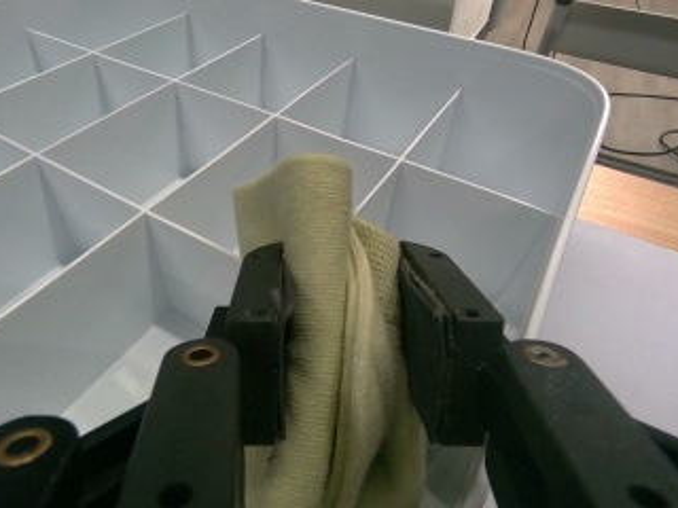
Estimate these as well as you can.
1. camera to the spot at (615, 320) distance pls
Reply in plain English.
It's 0.213 m away.
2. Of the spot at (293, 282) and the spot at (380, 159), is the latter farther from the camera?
Yes
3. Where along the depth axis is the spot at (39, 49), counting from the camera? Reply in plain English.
Somewhere near 0.263 m.
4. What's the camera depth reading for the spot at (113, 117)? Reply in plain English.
The spot at (113, 117) sits about 0.199 m away.
